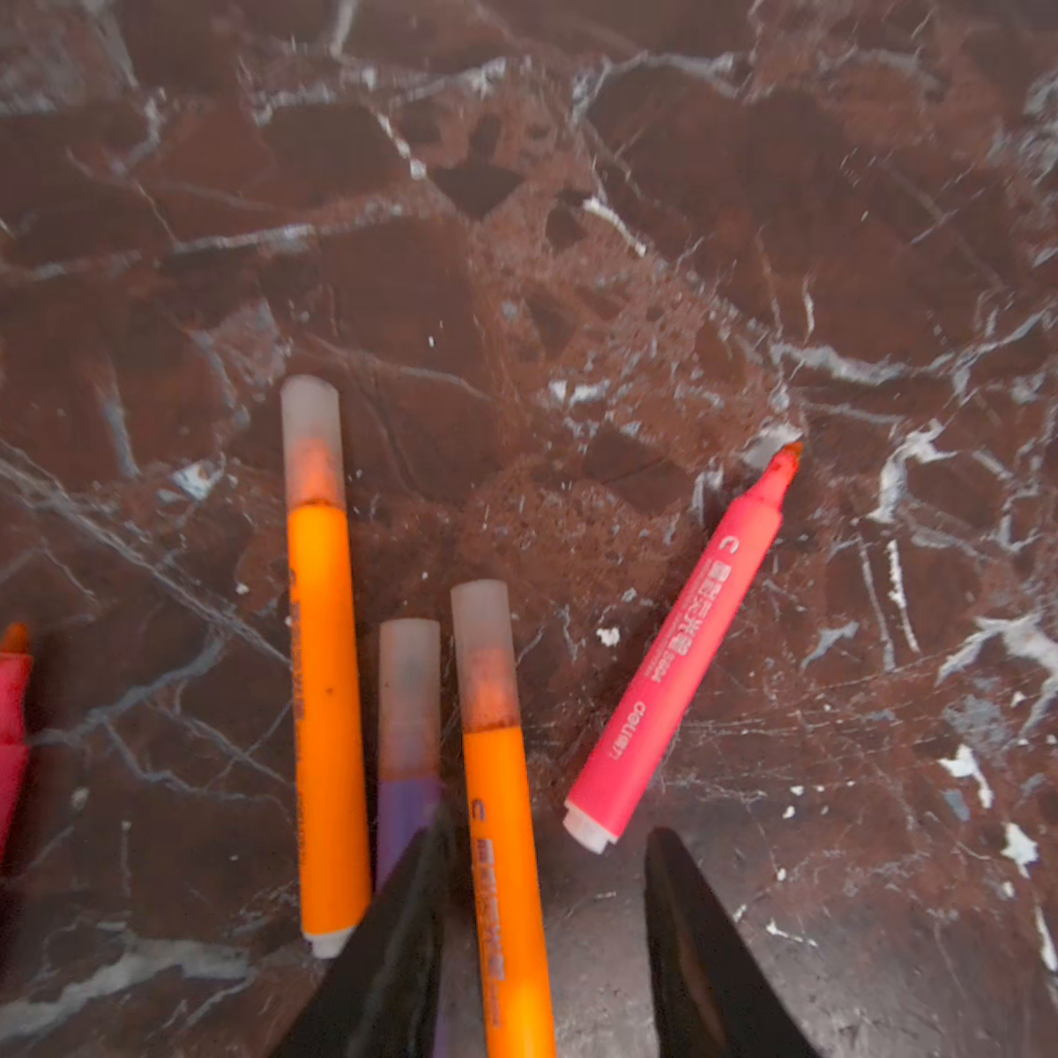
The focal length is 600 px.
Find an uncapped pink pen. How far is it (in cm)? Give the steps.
Position in the image: (674, 650)
Endpoints: (579, 845), (794, 439)
Apparent size = √((794 - 579)² + (845 - 439)²) = 459 px
Real size ≈ 12.8 cm
Depth = focal length × real size / apparent size = 600 × 12.8 / 459 = 16.7 cm
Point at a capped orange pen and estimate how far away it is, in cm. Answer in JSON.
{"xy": [500, 824], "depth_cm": 14.2}
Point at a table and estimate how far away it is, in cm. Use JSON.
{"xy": [618, 228], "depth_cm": 20.6}
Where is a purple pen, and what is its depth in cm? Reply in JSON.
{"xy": [407, 732], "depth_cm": 14.5}
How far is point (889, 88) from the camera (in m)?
0.238
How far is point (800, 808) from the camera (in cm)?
16.3
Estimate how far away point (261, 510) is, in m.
0.167
